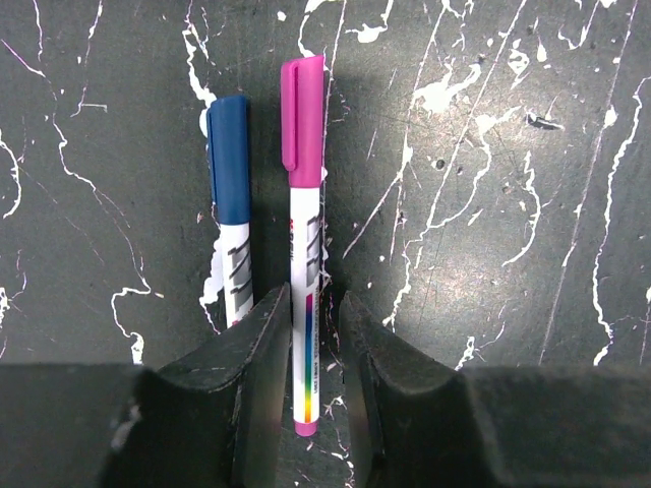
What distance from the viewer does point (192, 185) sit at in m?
0.14

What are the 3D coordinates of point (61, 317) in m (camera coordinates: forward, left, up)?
(0.163, 0.106, -0.029)

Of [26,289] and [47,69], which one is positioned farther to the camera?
[26,289]

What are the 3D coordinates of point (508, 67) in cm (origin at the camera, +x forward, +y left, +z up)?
(12.6, -6.0, 5.7)

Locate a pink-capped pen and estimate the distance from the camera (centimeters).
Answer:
[303, 122], 12.4 centimeters

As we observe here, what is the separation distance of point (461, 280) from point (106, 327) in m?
0.14

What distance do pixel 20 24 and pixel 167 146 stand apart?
0.202 ft

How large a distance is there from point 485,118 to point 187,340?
0.453 feet

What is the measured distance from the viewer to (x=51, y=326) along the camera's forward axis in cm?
16.5

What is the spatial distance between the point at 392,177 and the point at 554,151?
54mm

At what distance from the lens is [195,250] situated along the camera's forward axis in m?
0.15

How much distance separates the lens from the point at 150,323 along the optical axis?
161mm

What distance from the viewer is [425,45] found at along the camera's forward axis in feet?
0.41

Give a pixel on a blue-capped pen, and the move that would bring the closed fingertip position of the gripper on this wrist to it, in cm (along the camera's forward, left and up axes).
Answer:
(230, 163), offset (-1.9, 2.7, 4.6)

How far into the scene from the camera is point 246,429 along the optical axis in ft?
0.23

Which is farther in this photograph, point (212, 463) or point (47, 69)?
point (47, 69)

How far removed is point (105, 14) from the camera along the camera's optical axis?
130mm

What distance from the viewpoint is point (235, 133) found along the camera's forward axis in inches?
5.03

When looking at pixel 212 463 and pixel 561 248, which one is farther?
pixel 561 248
